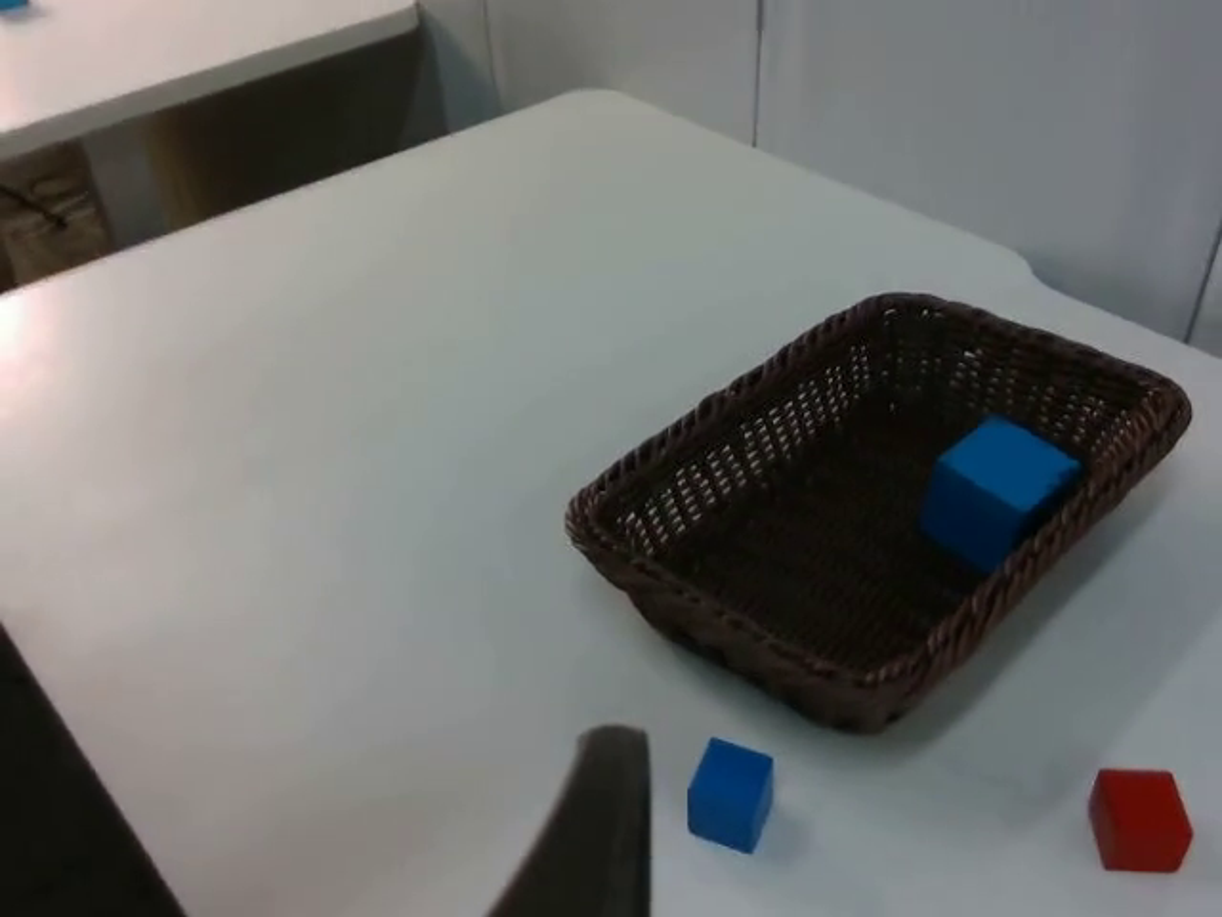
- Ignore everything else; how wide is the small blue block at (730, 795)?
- Around 3.4 centimeters
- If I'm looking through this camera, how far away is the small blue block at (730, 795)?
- Around 46.2 centimeters
